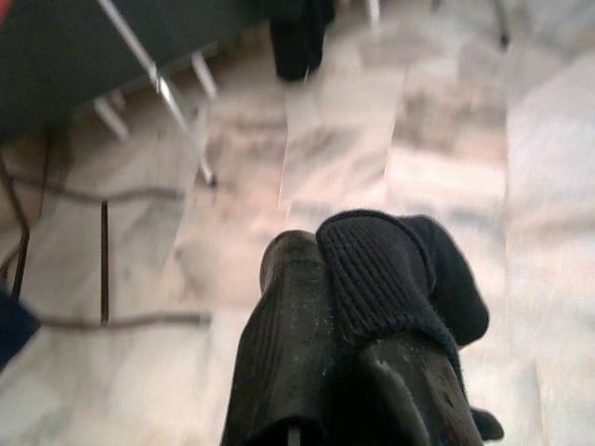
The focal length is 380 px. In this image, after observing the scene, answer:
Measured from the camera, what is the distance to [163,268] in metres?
1.044

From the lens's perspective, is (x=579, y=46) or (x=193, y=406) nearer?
(x=193, y=406)

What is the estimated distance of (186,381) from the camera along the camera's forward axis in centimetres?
84.2

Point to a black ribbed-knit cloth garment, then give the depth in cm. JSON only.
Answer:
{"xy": [372, 269], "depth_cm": 6.9}

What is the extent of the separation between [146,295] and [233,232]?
0.934 ft

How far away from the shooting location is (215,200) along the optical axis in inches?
45.49

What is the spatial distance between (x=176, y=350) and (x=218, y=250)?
278 millimetres

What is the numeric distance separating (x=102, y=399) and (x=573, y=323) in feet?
3.334

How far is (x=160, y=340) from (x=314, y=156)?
66.8 cm

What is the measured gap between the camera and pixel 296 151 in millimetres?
1193

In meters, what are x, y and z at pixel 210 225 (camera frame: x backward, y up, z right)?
(-1.096, -0.007, -0.263)

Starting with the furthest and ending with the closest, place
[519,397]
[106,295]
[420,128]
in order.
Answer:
[420,128], [106,295], [519,397]

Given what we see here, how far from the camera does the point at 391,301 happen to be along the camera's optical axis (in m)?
0.063

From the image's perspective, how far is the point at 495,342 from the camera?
74.1 centimetres

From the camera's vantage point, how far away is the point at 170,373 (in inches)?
33.86

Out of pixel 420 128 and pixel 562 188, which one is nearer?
pixel 562 188

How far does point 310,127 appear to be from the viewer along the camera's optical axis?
4.079 ft

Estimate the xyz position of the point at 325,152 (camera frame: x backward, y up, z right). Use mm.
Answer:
(-1157, 215, 75)
